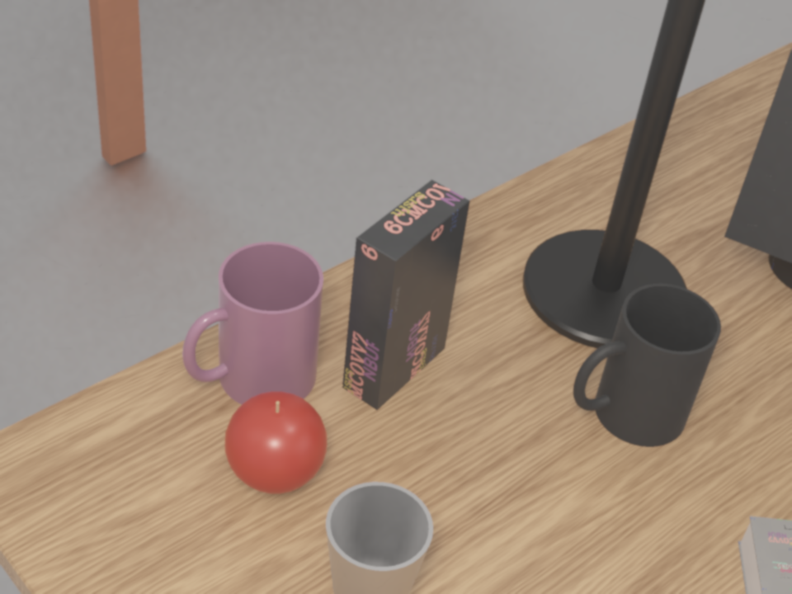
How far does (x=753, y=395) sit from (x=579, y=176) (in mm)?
310

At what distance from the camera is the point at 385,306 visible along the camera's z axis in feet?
3.260

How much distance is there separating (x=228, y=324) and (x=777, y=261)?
53.6cm

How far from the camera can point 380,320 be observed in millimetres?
1007

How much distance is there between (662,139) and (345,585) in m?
0.449

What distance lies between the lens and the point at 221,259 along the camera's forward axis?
2.397m

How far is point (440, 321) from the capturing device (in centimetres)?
109.0

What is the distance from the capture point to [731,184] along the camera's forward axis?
1.337 metres

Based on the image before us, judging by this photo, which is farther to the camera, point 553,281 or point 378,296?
point 553,281

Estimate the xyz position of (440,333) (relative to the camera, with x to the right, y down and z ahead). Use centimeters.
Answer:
(3.7, 3.1, 110.5)

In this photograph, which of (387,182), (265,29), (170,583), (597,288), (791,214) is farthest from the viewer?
(265,29)

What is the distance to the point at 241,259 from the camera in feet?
3.414

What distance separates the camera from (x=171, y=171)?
256.4 cm

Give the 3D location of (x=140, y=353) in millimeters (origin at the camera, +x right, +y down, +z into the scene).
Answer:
(-434, 96, 2213)

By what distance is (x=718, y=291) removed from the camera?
47.97 inches

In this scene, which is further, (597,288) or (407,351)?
(597,288)

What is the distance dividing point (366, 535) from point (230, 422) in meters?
0.137
